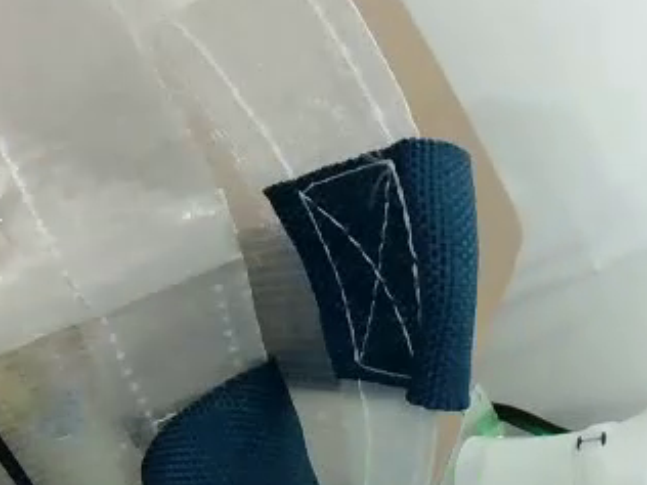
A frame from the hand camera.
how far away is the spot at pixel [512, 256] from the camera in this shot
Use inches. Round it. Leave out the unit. 30
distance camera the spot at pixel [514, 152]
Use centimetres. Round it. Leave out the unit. 137
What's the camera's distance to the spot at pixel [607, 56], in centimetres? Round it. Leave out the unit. 120
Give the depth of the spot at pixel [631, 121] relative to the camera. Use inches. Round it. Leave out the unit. 50
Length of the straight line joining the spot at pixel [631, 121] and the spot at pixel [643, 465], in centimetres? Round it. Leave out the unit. 77
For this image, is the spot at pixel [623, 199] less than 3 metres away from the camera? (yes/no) yes
